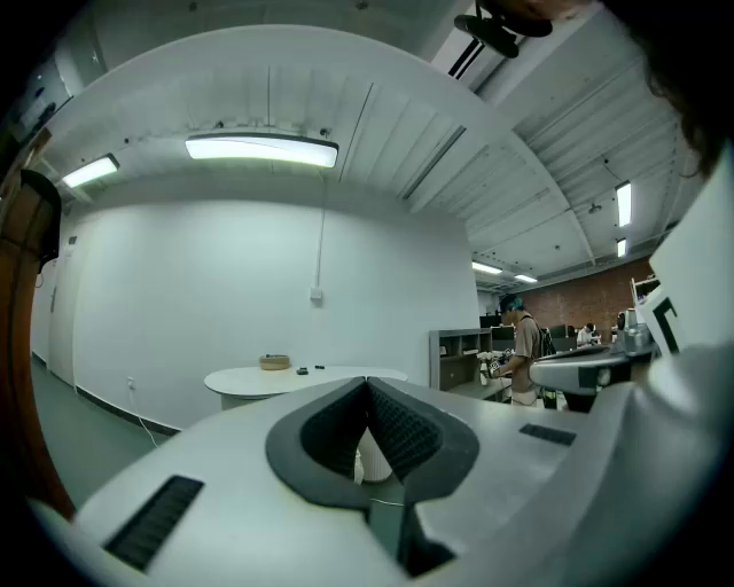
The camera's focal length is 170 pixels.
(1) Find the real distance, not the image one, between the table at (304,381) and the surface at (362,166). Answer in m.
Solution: I'd say 2.008 meters.
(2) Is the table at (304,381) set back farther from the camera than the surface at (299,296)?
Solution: No
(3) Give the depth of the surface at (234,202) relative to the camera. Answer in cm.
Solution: It's 132.3 centimeters away.
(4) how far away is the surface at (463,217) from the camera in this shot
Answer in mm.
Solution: Depth: 2397 millimeters.
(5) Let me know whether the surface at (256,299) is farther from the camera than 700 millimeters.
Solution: Yes
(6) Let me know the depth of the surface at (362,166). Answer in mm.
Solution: 1604 millimeters or so.
